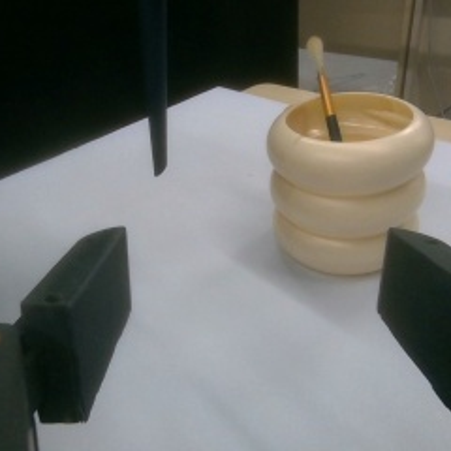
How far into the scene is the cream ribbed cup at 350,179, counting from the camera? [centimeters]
I'd say 23 cm.
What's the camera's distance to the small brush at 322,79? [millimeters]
It's about 280 mm away.
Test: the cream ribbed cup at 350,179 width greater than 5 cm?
Yes.
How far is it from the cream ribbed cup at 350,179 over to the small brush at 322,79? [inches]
4 in
